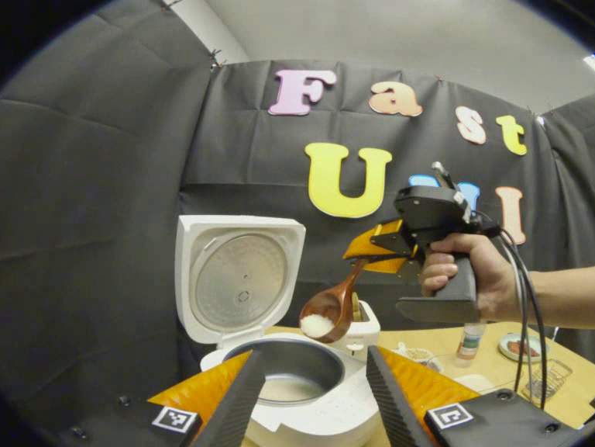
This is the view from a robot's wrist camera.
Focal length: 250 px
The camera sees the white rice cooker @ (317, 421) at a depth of 18.1 cm.
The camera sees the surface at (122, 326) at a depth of 60.1 cm.
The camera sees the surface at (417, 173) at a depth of 94.8 cm.
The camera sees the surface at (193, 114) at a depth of 96.1 cm.
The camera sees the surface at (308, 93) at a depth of 100.4 cm.
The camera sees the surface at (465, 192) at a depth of 90.4 cm.
